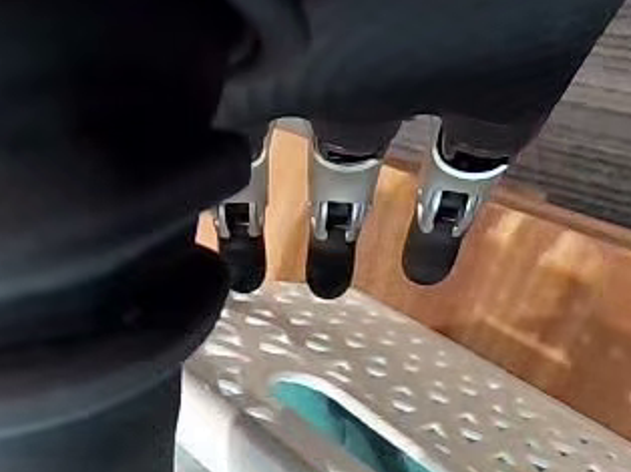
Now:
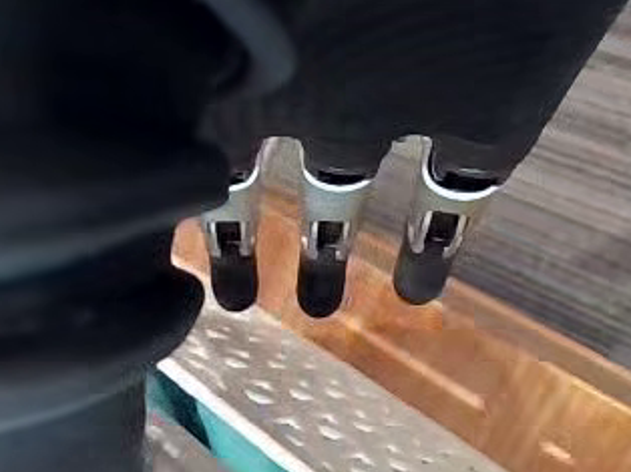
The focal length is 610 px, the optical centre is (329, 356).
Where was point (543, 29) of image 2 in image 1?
on the gripper
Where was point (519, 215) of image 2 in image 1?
out of view
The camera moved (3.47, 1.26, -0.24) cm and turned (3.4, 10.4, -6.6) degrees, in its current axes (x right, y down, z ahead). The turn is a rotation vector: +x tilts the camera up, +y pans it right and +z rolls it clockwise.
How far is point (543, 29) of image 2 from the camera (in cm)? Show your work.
In image 1: it moves with the camera, so can't triangulate
Depth ~ 6.3 cm
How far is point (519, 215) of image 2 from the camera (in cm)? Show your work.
In image 1: out of view, so can't triangulate
Depth ~ 61.8 cm
